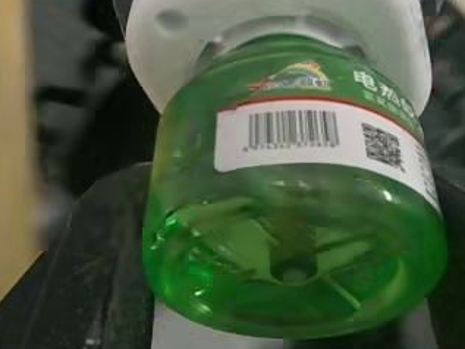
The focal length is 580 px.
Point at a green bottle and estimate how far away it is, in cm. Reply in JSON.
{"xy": [292, 223], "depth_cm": 6.9}
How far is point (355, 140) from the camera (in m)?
0.070
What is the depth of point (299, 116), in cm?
7.2
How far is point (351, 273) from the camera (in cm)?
7.8
